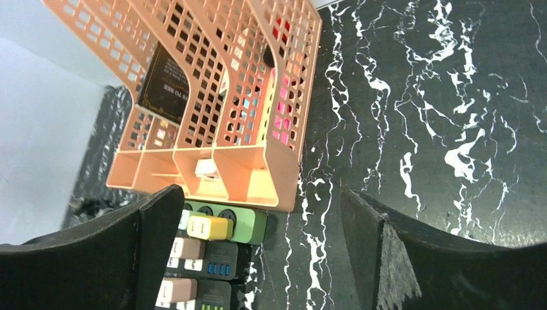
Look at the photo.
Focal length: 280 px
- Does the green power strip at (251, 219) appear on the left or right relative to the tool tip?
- Left!
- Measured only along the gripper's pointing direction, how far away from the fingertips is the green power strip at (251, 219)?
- It's 9.5 cm.
